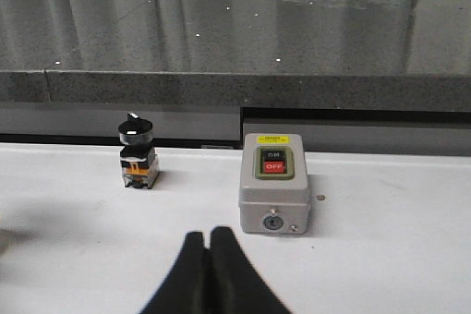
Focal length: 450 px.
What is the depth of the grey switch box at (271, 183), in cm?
37.6
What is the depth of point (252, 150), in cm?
42.9
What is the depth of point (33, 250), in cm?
39.2
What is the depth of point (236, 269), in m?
0.09
